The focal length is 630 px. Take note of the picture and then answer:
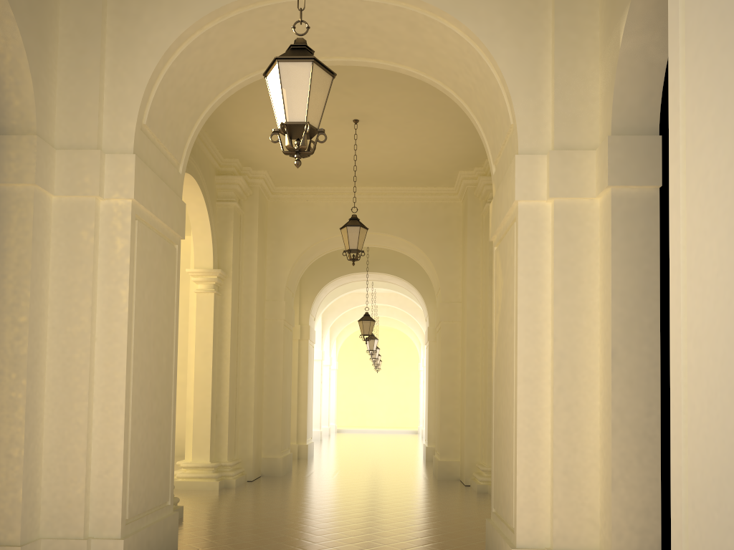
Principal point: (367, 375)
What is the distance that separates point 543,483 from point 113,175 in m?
4.88

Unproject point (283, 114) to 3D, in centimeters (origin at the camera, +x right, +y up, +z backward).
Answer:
(-56, 174, -419)

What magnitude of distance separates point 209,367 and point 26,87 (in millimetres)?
7167

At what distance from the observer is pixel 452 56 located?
647 centimetres

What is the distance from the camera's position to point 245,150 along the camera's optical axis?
40.3 ft

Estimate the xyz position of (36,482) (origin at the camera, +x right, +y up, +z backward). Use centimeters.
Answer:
(-296, -96, -563)

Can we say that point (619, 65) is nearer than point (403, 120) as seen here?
Yes

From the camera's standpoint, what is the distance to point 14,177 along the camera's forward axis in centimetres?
548

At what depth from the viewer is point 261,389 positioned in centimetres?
1406

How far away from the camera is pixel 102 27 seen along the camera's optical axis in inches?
233

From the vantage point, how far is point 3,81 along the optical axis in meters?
5.47

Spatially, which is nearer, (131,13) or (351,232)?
(131,13)

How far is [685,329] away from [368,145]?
10383 mm

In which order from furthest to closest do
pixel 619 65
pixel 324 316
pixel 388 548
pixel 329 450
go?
pixel 324 316, pixel 329 450, pixel 388 548, pixel 619 65

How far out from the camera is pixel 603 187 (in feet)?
17.7

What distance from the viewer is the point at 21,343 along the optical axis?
5457mm

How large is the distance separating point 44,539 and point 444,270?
10561 mm

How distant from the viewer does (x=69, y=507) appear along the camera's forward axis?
5.68 m

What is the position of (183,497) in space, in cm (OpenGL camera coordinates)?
(-321, -214, -1095)

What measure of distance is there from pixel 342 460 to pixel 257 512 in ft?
28.6

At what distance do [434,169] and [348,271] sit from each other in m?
6.25

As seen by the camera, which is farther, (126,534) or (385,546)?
(385,546)

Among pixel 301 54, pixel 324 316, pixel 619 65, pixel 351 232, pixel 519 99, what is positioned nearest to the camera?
pixel 301 54
